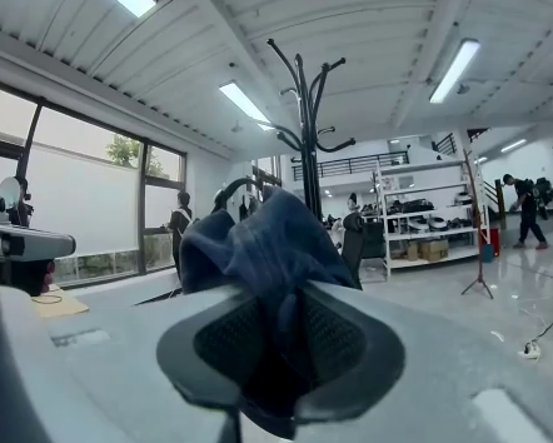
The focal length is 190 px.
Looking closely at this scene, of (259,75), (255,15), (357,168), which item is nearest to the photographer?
(255,15)

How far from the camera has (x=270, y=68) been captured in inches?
67.55

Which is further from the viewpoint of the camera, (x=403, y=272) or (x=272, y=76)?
(x=403, y=272)

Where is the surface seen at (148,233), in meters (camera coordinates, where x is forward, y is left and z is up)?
(2.773, 2.062, -0.256)

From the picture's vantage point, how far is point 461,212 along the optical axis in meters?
2.75

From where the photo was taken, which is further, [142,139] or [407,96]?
[142,139]

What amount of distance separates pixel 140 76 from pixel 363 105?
3274 millimetres

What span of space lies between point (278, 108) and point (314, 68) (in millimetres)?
797

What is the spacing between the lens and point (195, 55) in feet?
4.62

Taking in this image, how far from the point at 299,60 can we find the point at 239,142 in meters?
3.60

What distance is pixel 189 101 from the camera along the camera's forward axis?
221.7cm

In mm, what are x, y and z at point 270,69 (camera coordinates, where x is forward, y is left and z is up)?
(1745, 88, 1753)

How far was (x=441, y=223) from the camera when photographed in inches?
103.71

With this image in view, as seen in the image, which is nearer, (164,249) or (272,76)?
(272,76)

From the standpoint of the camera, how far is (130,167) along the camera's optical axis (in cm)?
246.9

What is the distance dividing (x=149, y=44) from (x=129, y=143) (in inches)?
66.91

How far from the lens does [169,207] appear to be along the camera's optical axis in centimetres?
315.4

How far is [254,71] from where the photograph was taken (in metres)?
1.56

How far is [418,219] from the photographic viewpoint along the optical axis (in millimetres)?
3007

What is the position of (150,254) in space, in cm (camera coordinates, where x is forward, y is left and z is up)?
(283.6, 205.0, -60.5)

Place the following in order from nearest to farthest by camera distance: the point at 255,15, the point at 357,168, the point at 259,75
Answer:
1. the point at 255,15
2. the point at 259,75
3. the point at 357,168

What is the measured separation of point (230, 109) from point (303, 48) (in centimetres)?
148.5

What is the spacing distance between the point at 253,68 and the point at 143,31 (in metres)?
1.16
